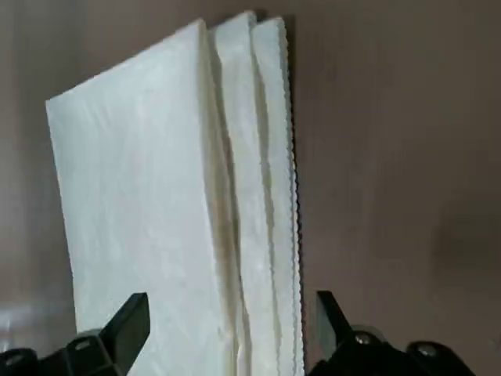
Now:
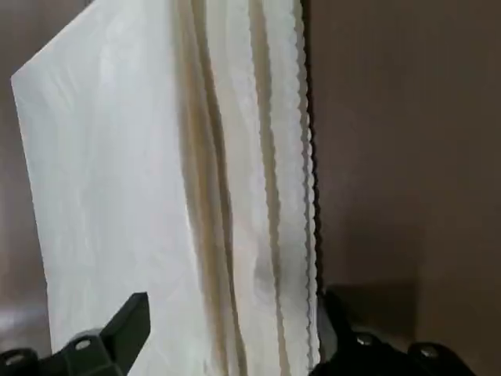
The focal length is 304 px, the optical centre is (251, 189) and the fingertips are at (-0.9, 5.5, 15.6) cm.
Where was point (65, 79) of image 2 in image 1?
[101, 110]
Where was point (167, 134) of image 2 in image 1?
[192, 160]
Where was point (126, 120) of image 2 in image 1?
[157, 146]
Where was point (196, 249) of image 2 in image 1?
[213, 242]
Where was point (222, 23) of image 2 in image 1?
[235, 88]
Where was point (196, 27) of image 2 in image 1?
[215, 89]
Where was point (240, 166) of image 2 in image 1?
[248, 187]
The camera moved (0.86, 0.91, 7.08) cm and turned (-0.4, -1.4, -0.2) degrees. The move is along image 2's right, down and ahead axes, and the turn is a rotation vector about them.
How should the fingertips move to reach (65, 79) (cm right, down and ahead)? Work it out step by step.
Same point in image 1: (101, 110)
Lens distortion: small
With the camera's turn undone = (101, 110) rotated by (0.4, 1.4, 0.2) degrees = (110, 108)
Shift in x = 110 − 65 = 45 px
Pixels from centre = 110 − 251 = -141 px
Depth = (focal length × move right − pixels from centre × move ahead) ÷ shift = (304 × 0.86 − (-141) × 7.08) ÷ 45 = (261.44 − (-998.28)) ÷ 45 = 1259.72 ÷ 45 = 28.0 cm
Right of the camera ≈ -17.3 cm
Down from the camera ≈ -10.2 cm
Offset = (right, down, depth) − fingertips = (-17.3, -10.2, 28.0) − (-0.9, 5.5, 15.6) = (-16.4, -15.7, 12.4) cm
Is that point where the fingertips would close? no
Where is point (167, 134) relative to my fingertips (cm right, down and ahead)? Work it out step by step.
Same point in image 1: (192, 160)
Lens distortion: small
With the camera's turn undone = (192, 160) rotated by (0.4, 1.4, 0.2) degrees = (200, 158)
Shift in x = 200 − 167 = 33 px
Pixels from centre = 200 − 251 = -51 px
Depth = (focal length × move right − pixels from centre × move ahead) ÷ shift = (304 × 0.86 − (-51) × 7.08) ÷ 33 = (261.44 − (-361.08)) ÷ 33 = 622.52 ÷ 33 = 18.9 cm
Right of the camera = (x − centre x) × depth ÷ focal length = (167 − 251) × 18.9 ÷ 304 = -5.2 cm
Down from the camera = (y − centre y) × depth ÷ focal length = (134 − 189) × 18.9 ÷ 304 = -3.4 cm
Offset = (right, down, depth) − fingertips = (-5.2, -3.4, 18.9) − (-0.9, 5.5, 15.6) = (-4.3, -8.9, 3.3) cm
Is that point where the fingertips would close? no
